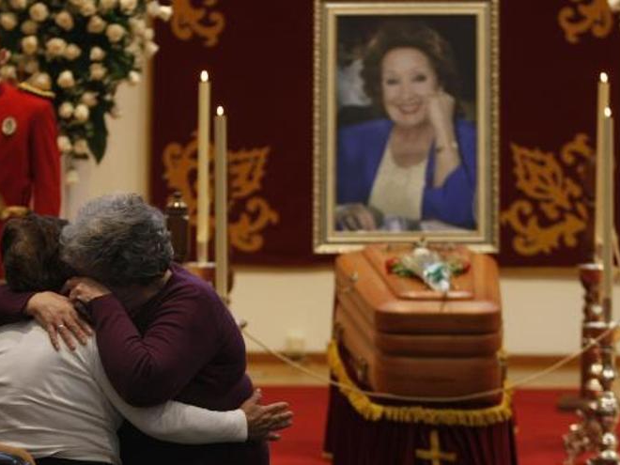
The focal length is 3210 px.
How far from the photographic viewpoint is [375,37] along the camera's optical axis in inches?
653

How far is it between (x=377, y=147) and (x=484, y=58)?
0.72m

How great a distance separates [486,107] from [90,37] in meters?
4.08

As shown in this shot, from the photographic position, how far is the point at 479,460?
416 inches

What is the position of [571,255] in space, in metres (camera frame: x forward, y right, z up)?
(16.61, 1.35, -0.12)

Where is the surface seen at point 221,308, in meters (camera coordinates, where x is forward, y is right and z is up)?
(7.21, -0.20, -0.17)

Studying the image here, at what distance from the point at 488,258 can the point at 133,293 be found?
5.85 meters

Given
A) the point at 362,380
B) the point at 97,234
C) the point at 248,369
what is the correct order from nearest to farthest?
1. the point at 97,234
2. the point at 362,380
3. the point at 248,369

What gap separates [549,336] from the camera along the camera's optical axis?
1673 cm

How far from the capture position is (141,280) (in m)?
7.04

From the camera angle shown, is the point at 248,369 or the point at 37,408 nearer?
the point at 37,408

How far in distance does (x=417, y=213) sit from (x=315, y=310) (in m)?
0.75

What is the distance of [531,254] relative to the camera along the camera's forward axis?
16620 millimetres

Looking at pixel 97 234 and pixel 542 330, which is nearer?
pixel 97 234

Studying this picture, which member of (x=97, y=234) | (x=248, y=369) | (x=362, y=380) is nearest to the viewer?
(x=97, y=234)

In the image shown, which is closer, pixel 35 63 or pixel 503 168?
pixel 35 63

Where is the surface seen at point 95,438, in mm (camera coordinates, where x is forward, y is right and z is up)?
(7086, -474, -454)

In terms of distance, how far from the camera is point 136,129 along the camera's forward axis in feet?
55.0

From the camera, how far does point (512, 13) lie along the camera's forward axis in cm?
1649

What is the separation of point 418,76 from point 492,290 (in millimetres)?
5134

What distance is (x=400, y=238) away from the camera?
16616mm

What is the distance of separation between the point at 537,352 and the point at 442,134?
1.24 meters

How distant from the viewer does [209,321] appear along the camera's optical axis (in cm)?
710
